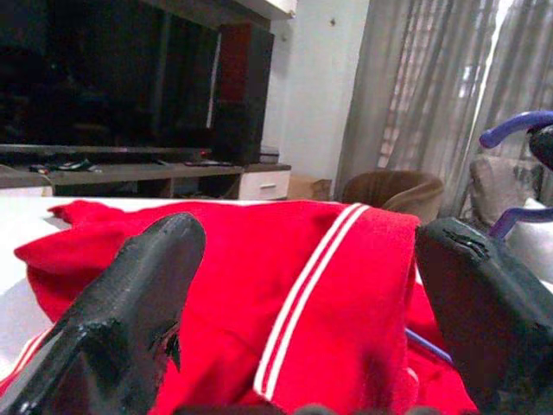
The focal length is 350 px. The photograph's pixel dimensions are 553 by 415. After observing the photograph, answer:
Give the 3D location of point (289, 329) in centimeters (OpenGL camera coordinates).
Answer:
(0.5, -5.6, -16.0)

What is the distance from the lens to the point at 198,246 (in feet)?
0.318

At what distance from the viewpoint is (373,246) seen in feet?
0.639

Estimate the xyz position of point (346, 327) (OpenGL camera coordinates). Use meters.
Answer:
(0.031, -0.056, -0.164)

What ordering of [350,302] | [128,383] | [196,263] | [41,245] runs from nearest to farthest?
[128,383] → [196,263] → [350,302] → [41,245]

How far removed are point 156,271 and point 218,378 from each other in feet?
0.419

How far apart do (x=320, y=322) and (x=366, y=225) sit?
6.9 cm

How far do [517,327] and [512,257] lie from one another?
15mm

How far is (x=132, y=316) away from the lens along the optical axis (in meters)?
0.062

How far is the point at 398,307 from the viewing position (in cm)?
17.2

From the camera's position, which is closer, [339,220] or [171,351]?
[171,351]

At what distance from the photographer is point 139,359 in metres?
0.065

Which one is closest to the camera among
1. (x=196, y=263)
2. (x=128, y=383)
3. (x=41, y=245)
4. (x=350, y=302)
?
(x=128, y=383)

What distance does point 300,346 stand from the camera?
0.156 metres

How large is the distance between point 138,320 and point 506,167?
115.3cm

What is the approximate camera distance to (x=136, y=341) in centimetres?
6.4

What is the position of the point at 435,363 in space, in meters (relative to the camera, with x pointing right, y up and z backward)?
(0.113, -0.113, -0.251)

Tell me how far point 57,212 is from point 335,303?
0.529 meters

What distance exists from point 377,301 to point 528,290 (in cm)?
11.2

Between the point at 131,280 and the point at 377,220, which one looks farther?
the point at 377,220

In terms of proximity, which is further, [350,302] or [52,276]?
[52,276]

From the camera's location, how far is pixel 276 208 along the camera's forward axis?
0.234m

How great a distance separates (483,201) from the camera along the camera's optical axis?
3.141 ft
